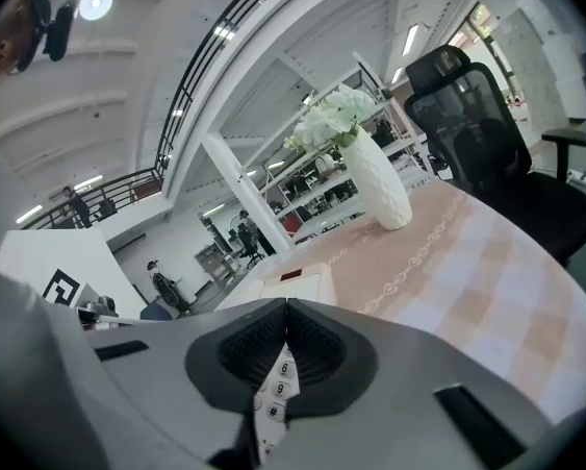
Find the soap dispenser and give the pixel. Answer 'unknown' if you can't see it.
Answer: unknown
Which is closer to where the photo was taken from, the spot at pixel (212, 215) or the spot at pixel (290, 204)?
Answer: The spot at pixel (290, 204)
Depth reading at the spot at pixel (303, 99), in cm?
Answer: 236 cm
Point to the telephone, then give the depth in cm. Answer 'unknown' if you can't see it.
Answer: (301, 286), 18 cm
